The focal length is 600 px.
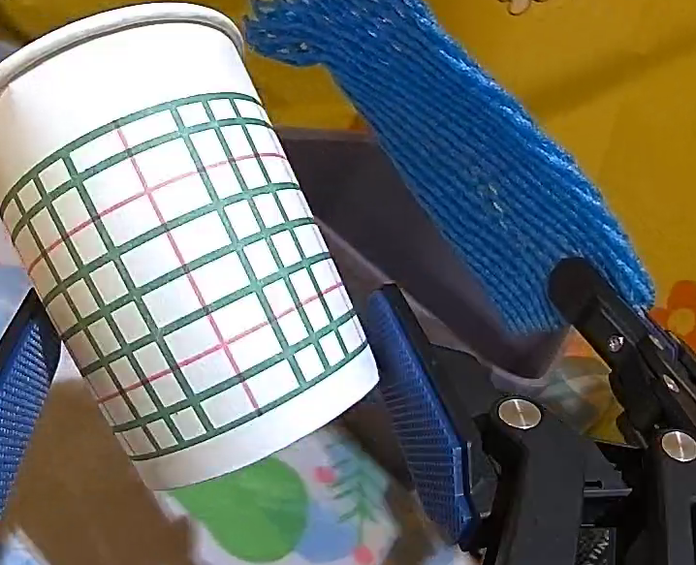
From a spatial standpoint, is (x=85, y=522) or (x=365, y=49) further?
(x=85, y=522)

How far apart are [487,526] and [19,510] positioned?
185 mm

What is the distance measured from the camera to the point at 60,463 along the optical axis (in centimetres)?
21.2

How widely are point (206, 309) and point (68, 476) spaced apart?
167 mm

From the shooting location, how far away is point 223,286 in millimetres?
90

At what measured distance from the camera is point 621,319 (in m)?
0.178

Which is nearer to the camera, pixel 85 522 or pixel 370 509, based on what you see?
pixel 85 522

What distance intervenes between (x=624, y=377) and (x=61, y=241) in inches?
5.91

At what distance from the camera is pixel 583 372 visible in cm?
51.6

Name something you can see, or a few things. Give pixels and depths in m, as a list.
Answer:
- checked paper cup [174, 252]: 0.087 m

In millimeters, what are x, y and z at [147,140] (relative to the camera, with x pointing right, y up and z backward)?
(-31, 22, -86)

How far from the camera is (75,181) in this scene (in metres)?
0.084

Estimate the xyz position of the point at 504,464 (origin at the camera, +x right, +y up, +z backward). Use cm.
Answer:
(2.4, -2.8, -8.3)

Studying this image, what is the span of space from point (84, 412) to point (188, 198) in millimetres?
185

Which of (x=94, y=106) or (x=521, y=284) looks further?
(x=521, y=284)

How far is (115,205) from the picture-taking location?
85 millimetres

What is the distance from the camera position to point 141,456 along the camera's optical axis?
98 mm

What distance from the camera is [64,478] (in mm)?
209
